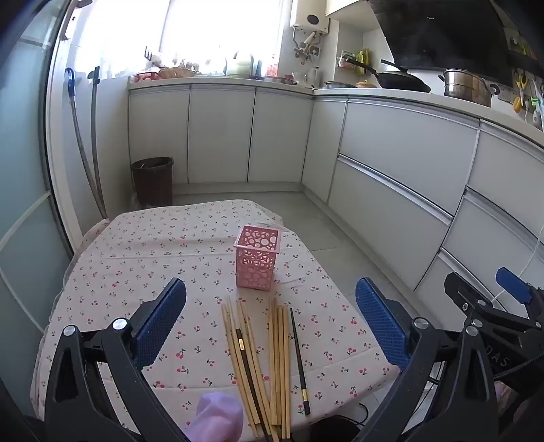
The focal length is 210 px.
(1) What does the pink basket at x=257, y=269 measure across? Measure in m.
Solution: 0.067 m.
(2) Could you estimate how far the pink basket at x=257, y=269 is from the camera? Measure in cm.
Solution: 36.7 cm.
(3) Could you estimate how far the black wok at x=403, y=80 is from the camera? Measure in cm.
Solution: 73.3 cm.
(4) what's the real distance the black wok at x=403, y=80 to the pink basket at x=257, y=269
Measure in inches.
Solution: 44.7 in.
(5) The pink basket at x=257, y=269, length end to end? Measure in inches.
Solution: 4.7 in.
